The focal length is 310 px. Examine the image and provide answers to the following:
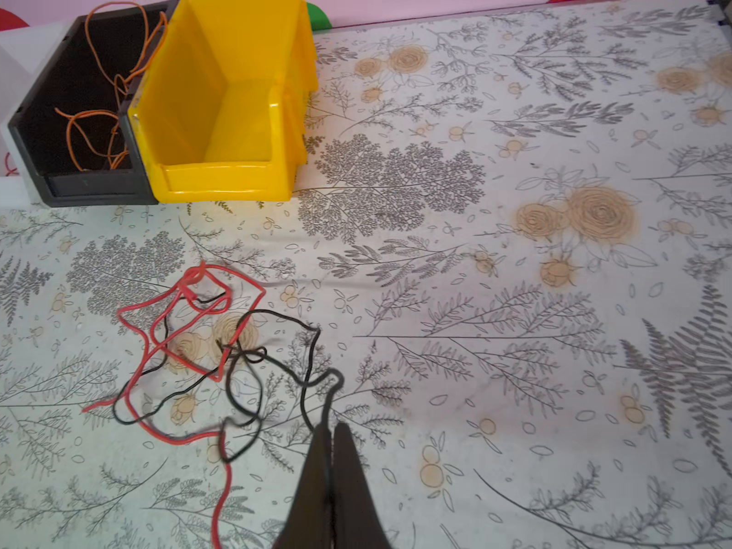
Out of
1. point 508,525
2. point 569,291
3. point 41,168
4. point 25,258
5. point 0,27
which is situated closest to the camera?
point 508,525

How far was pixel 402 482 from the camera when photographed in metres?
0.186

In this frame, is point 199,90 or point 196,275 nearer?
point 196,275

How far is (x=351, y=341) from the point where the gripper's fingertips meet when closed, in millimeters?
124

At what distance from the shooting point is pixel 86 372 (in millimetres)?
224

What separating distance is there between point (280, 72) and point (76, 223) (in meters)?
0.259

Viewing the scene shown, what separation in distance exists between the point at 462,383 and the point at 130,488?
229mm

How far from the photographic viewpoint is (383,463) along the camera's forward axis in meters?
0.190

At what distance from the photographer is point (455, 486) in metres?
0.185

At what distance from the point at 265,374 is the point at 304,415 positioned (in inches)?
1.53

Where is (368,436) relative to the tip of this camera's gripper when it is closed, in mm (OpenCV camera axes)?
(12, 46, 101)

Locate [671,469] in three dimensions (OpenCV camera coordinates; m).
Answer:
(0.158, 0.095, 0.182)

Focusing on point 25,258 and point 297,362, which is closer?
point 297,362

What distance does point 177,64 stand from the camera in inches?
9.82

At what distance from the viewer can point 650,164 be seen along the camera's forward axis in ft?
0.820

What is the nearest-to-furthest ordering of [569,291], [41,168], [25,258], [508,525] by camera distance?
[508,525] → [569,291] → [41,168] → [25,258]

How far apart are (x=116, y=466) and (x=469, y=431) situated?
237 mm

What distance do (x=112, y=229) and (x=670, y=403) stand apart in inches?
17.18

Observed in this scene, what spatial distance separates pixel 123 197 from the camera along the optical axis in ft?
0.804

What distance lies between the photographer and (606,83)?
282 mm

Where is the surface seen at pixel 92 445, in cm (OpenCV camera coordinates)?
(-19.8, 11.6, 20.5)

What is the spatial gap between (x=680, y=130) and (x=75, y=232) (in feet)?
1.743

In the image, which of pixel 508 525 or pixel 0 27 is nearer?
pixel 508 525

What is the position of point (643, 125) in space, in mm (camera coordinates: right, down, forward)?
(214, -109, 263)

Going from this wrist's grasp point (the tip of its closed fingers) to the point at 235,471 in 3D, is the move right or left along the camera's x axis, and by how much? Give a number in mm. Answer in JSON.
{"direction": "left", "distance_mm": 73}

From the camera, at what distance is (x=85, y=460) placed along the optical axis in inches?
7.93

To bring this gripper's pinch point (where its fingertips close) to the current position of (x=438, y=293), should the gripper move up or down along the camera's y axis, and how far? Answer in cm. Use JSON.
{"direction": "up", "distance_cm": 3.6}
